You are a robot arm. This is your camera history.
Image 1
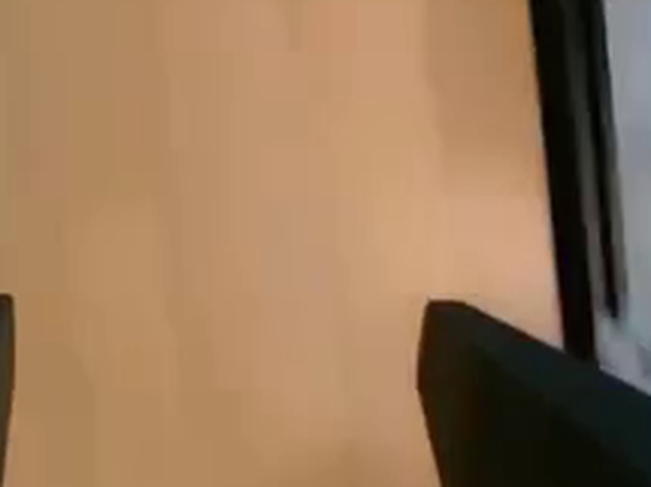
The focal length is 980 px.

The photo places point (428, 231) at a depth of 30 cm.
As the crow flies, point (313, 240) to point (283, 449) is 6 cm.
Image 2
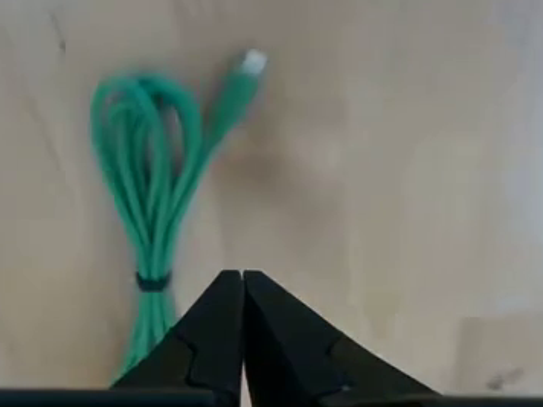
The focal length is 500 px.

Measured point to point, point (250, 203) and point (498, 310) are 12 cm apart.
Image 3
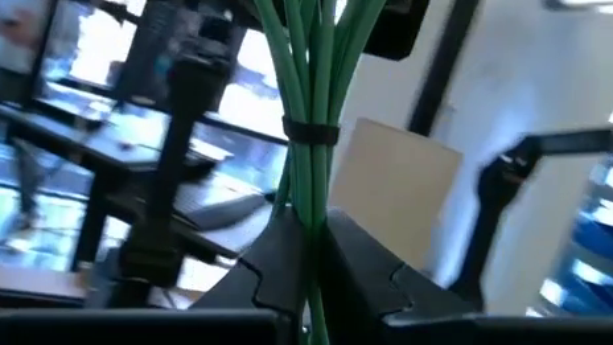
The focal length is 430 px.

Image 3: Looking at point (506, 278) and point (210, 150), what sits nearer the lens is point (210, 150).
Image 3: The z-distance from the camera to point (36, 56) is 108 cm.
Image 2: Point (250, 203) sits 18 cm from the camera.
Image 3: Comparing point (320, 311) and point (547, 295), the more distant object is point (547, 295).
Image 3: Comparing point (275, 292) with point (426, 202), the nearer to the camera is point (275, 292).
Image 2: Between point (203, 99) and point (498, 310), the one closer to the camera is point (203, 99).
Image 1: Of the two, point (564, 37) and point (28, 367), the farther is point (564, 37).
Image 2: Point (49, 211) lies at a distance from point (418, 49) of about 13 cm.
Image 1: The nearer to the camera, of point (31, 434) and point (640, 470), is point (640, 470).
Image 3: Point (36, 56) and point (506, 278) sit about 321 cm from each other.
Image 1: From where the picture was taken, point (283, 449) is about 28 cm away.
